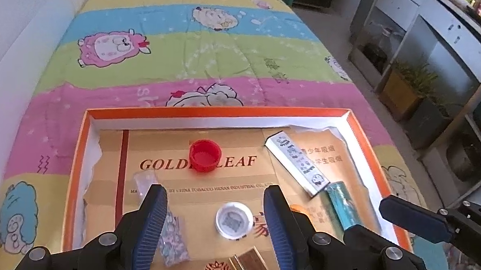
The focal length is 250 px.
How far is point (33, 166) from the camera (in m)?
0.206
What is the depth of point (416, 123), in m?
1.005
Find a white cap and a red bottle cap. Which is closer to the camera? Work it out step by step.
White cap: at (234, 218), depth ≈ 19.4 cm
Red bottle cap: at (204, 154), depth ≈ 24.4 cm
Compare the depths: 19.4 < 24.4
Closer to the camera: white cap
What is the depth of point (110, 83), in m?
0.298
